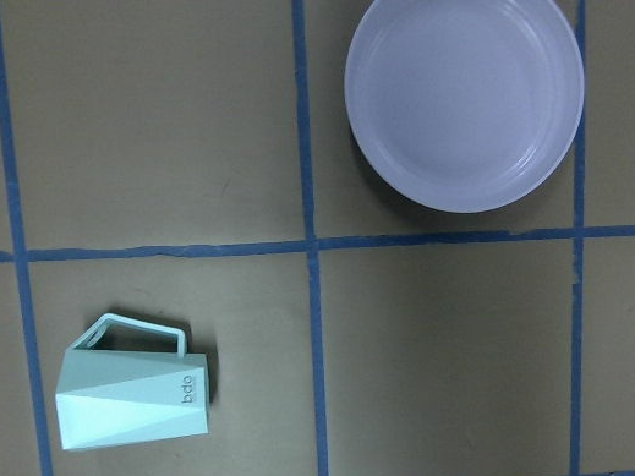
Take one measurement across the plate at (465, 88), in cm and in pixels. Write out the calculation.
Physical size ≈ 19.9 cm
Edges: (346, 106), (581, 106)
Apparent size = 581 − 346 = 235 px
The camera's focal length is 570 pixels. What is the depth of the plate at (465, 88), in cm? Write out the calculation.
Depth = focal length × physical size / apparent size = 570 × 19.9 / 235 = 48.3 cm
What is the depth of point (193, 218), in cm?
48.3
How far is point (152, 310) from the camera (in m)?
0.490
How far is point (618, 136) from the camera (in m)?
0.509
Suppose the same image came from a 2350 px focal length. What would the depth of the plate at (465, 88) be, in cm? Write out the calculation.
Depth = focal length × physical size / apparent size = 2350 × 19.9 / 235 = 199.0 cm
